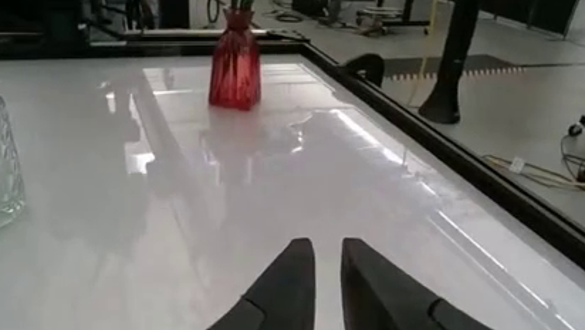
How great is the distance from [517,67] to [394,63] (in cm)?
119.2

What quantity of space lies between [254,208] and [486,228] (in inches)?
7.56

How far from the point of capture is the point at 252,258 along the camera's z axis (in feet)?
1.04

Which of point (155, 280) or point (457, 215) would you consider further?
point (457, 215)

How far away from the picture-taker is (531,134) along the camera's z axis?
2.83m

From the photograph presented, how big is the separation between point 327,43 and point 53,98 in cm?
381.3

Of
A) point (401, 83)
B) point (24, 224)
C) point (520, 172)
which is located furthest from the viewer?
point (401, 83)

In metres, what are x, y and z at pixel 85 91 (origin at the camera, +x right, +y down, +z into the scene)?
(-0.242, -0.085, 0.532)

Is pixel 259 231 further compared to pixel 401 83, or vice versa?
pixel 401 83

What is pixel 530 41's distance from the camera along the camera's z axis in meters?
4.95

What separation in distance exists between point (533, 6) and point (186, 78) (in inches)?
242.64

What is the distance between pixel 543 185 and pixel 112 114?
2.32m

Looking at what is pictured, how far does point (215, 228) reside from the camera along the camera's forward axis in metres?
0.34

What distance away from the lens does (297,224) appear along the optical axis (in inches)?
14.03

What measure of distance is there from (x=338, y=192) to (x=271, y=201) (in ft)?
0.20

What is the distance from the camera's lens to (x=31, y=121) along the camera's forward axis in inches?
17.83

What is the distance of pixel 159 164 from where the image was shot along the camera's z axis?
0.41 meters

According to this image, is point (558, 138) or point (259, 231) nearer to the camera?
point (259, 231)

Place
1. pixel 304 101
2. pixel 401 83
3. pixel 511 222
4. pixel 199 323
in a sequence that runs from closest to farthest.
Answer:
pixel 199 323 → pixel 511 222 → pixel 304 101 → pixel 401 83

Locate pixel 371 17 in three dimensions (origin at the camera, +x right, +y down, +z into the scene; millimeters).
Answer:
(839, -1565, 4962)

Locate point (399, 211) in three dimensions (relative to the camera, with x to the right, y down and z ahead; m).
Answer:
(0.090, 0.039, 0.387)

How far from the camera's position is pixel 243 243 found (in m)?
0.33

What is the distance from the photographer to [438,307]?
70 mm
